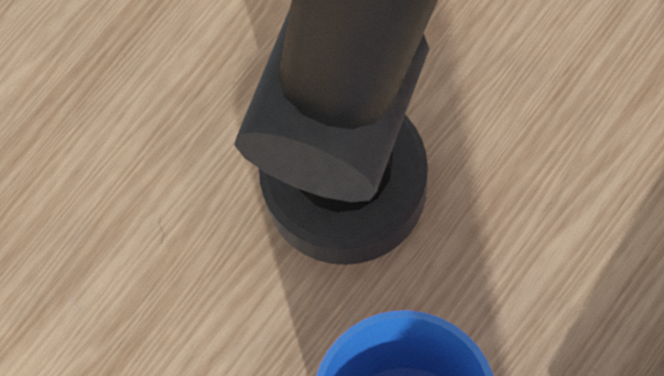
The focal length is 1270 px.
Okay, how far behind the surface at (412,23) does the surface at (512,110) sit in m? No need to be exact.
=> 0.24 meters
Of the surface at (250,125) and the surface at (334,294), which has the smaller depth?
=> The surface at (250,125)
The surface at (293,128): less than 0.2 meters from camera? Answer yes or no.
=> No
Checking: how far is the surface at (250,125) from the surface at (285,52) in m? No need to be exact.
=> 0.04 meters
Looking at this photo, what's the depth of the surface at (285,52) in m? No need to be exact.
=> 0.48 meters
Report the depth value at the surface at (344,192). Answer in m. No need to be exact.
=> 0.53 meters
